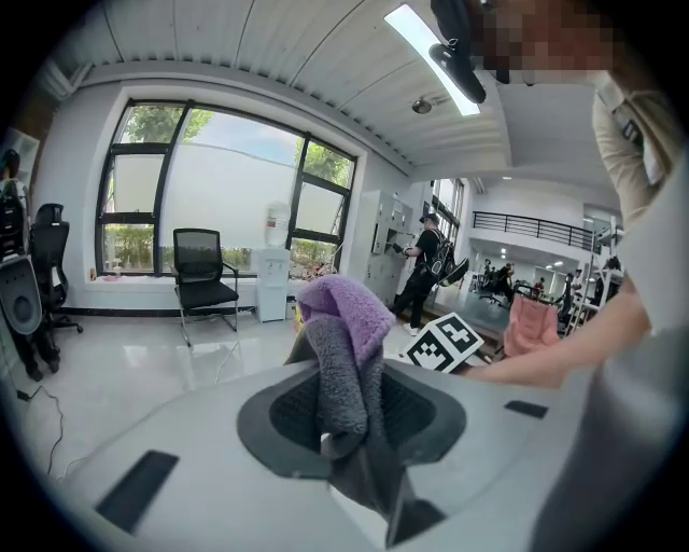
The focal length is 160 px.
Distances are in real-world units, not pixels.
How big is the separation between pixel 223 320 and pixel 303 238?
5.124ft

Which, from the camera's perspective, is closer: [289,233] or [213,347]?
[213,347]

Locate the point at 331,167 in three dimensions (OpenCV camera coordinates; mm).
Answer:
(-248, -1807, 2378)

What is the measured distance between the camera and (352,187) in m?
2.601

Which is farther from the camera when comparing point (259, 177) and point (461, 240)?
point (461, 240)

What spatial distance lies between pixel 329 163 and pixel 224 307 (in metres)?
2.631

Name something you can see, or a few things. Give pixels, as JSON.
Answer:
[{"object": "purple cloth", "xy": [345, 323]}]

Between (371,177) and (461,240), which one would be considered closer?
(371,177)

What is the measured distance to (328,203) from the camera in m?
2.535

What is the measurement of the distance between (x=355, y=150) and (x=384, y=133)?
22.01 inches

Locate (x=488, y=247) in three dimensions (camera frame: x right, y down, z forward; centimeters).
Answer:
(690.9, -143.7, 634.0)

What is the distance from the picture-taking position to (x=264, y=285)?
165.8cm

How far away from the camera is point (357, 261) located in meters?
2.489

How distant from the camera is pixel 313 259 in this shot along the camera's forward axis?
103.55 inches

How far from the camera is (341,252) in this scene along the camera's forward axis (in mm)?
2809

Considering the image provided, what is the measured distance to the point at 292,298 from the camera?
2.117m

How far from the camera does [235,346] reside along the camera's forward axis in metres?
1.228

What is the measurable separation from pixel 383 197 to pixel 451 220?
487.3 centimetres
